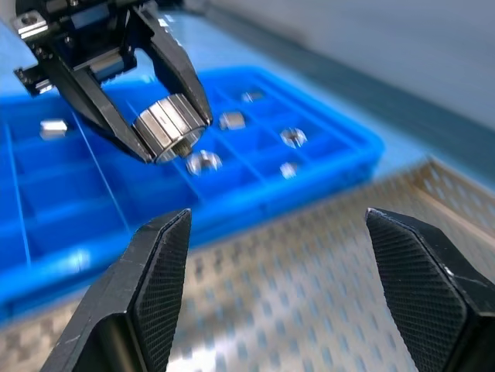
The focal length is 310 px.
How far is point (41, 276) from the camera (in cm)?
14.9
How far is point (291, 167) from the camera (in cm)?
28.4
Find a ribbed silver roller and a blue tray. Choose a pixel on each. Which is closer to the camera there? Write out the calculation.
Ribbed silver roller: at (168, 125), depth ≈ 14.4 cm
Blue tray: at (76, 197), depth ≈ 24.4 cm
Depths: 14.4 < 24.4
Closer to the camera: ribbed silver roller
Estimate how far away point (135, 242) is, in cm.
7.5
